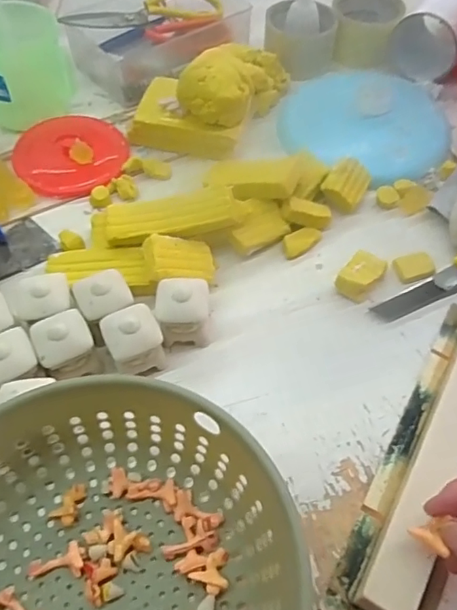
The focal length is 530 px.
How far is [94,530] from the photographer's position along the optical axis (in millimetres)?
353

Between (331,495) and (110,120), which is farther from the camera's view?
(110,120)

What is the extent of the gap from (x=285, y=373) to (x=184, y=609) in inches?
7.09

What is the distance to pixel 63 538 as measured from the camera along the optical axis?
0.354 metres

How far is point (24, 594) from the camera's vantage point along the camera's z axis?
336 mm

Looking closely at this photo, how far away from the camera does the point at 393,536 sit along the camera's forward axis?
330 millimetres

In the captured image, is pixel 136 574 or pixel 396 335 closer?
pixel 136 574

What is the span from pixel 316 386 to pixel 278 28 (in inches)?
18.11

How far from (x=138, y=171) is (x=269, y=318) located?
0.219m

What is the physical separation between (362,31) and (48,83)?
0.379 meters

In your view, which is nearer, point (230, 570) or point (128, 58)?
point (230, 570)

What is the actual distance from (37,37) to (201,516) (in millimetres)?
540

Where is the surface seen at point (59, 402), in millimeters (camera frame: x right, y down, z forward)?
(-112, 64, 353)

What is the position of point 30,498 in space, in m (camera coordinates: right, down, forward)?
(-0.135, 0.132, 0.367)

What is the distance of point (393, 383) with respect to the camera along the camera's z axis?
0.426m

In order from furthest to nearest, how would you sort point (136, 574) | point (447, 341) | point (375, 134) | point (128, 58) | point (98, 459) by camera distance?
point (128, 58), point (375, 134), point (447, 341), point (98, 459), point (136, 574)

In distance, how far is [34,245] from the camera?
1.627 ft

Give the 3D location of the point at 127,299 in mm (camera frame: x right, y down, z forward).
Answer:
(-79, -4, 417)

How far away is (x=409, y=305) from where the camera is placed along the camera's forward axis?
46.7 cm

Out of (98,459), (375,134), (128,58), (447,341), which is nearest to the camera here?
(98,459)

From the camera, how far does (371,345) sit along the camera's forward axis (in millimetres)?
447

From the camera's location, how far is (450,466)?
359 millimetres

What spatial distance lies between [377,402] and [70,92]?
0.491 metres
